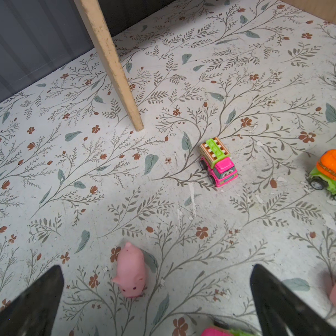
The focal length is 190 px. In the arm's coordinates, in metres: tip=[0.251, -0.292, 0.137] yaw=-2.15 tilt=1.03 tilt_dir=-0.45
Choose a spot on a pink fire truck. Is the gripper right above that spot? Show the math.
Pink fire truck: at (218, 162)
Going straight down, the gripper lands at: (179, 284)
Error right in the image ≈ 0.057 m
Error up in the image ≈ 0.114 m
Image right, in the arm's axes = (cos(yaw), sin(yaw)) = (cos(-2.15), sin(-2.15)) = (-0.547, -0.837)
Image up, in the arm's axes = (-sin(yaw), cos(yaw)) = (0.837, -0.547)
Move = error right * image right + error up * image up = 0.057 * (-0.547, -0.837) + 0.114 * (0.837, -0.547) = (0.064, -0.110) m
Target = tip + move = (0.251, -0.292) + (0.064, -0.110) = (0.315, -0.402) m
Length of the move = sqrt(0.064^2 + (-0.110)^2) = 0.127 m
Lined up (within 0.02 m)? 0.127 >= 0.02, so no
